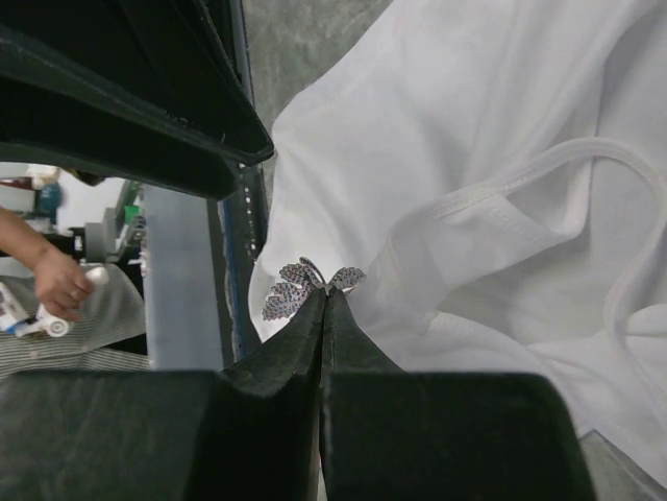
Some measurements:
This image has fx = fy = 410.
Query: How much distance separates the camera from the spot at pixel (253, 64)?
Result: 42.8 centimetres
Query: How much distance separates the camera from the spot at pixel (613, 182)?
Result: 15.4 centimetres
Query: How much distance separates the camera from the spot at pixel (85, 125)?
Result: 15.0 centimetres
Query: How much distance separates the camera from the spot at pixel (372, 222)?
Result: 26.5 centimetres
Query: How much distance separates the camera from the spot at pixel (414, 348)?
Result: 18.5 centimetres
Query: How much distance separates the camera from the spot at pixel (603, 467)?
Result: 15.8 centimetres
